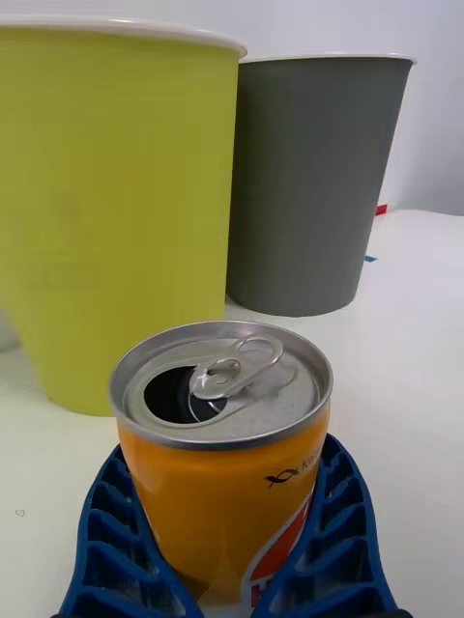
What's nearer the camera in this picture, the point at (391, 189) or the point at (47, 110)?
the point at (47, 110)
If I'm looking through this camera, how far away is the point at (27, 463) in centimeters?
approx. 24.2 centimetres
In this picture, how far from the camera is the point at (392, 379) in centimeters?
approx. 30.1 centimetres
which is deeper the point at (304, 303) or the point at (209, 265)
the point at (304, 303)
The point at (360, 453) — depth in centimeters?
approx. 23.9 centimetres
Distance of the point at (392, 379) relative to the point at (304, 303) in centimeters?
approx. 12.3 centimetres
